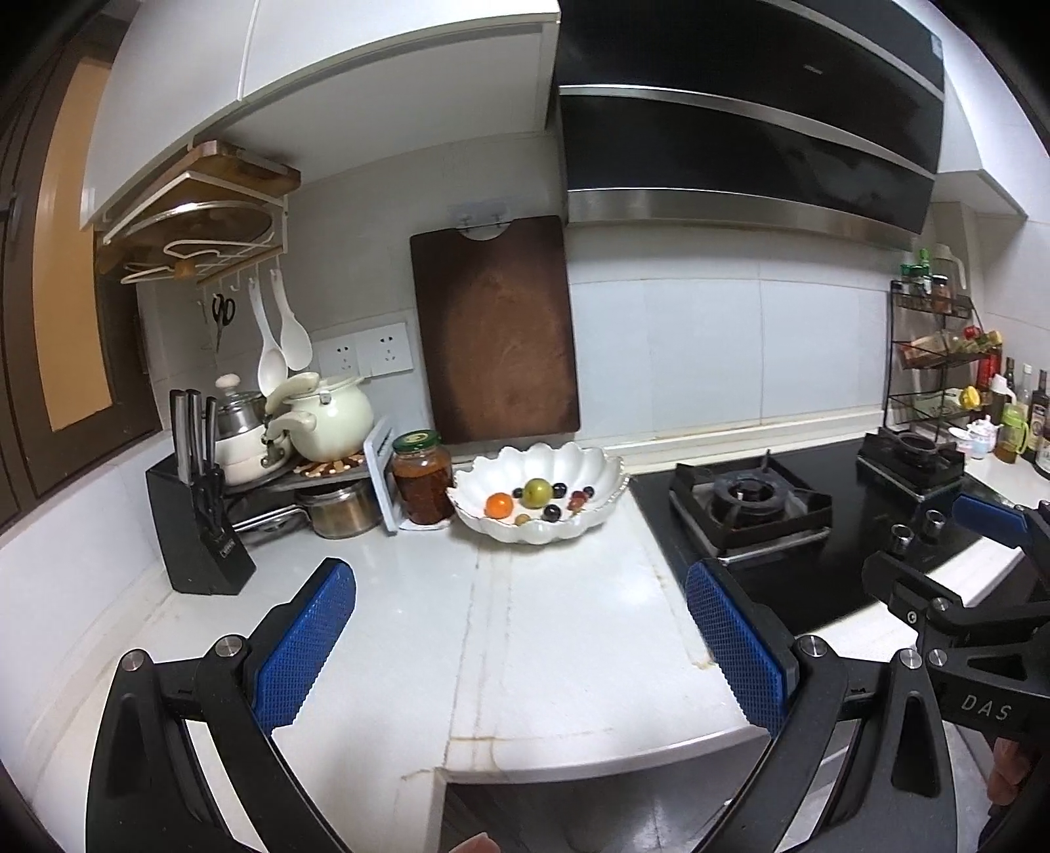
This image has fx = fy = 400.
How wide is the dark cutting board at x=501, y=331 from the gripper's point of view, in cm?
26.8 cm
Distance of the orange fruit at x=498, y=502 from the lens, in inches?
25.2 in
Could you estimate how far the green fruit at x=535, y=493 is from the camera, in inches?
25.5 in
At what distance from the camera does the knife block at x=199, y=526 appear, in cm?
45.3 cm
